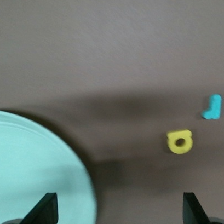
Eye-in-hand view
In the gripper's forward direction, the gap from the tips to the green plate at (7, 164) measures 0.056 m.
Measured against the claw, the green plate at (7, 164) lies left.
Seen from the wrist camera, the green plate at (7, 164) sits off the gripper axis vertically, at 0.008 m up.
